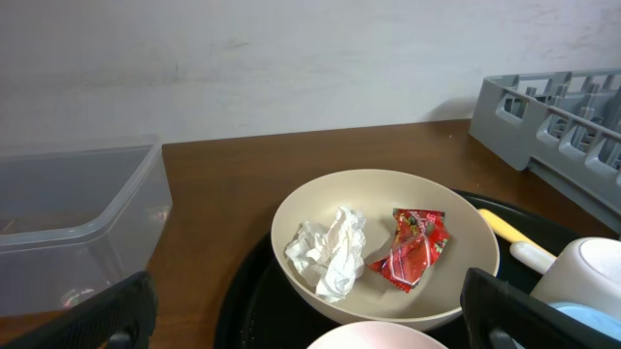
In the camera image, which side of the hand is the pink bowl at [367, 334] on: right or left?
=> Right.
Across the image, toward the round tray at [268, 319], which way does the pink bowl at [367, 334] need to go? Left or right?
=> Left.
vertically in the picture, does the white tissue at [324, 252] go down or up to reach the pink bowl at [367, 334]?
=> Down.
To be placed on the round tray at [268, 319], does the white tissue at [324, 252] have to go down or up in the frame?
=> Down.
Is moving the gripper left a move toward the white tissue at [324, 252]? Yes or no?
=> No.
